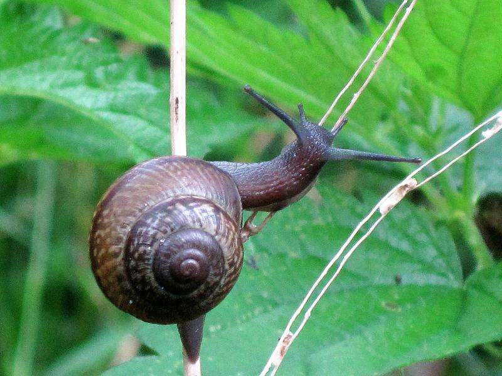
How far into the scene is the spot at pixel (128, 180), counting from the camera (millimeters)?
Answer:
117 millimeters
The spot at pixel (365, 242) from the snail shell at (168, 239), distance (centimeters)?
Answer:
3.6 centimeters
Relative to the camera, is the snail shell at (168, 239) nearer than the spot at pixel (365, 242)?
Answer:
yes
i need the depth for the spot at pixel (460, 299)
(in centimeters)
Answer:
13.3 centimeters
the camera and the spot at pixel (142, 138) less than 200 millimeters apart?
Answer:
yes
